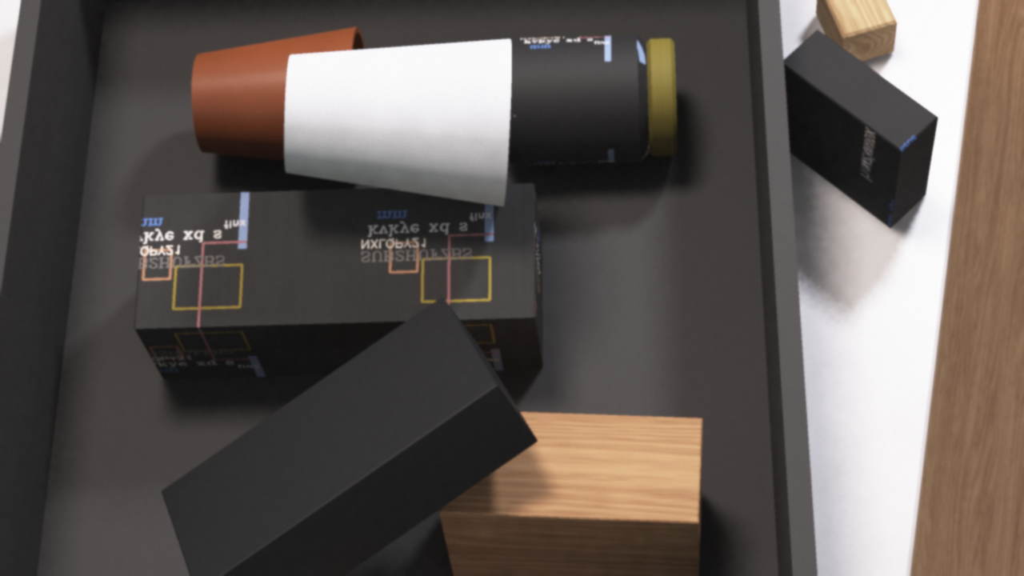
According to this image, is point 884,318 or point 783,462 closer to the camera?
point 783,462

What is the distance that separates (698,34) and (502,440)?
36.1cm

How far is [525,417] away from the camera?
1.098 meters

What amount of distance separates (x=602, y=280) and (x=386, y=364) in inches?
7.45

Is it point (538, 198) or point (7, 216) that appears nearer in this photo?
point (7, 216)

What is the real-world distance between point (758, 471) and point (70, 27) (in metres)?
0.453

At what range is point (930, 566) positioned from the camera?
2.078 metres

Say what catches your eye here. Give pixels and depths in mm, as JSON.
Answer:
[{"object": "cup", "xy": [404, 118], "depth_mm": 1111}]

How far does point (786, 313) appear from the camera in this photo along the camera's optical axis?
1.081 meters

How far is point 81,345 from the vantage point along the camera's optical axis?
1.235 m

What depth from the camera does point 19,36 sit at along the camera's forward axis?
1.196 m

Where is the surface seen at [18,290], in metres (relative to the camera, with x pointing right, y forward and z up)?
(-0.249, 1.148, -0.001)

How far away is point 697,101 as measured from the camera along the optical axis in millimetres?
1288

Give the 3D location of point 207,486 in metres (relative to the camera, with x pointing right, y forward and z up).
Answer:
(-0.145, 1.085, -0.095)

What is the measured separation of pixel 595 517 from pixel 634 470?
1.19 inches

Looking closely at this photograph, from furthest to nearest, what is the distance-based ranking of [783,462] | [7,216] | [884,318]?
[884,318], [7,216], [783,462]

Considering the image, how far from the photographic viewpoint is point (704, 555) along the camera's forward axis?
1148mm

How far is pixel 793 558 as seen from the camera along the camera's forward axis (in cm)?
101.8
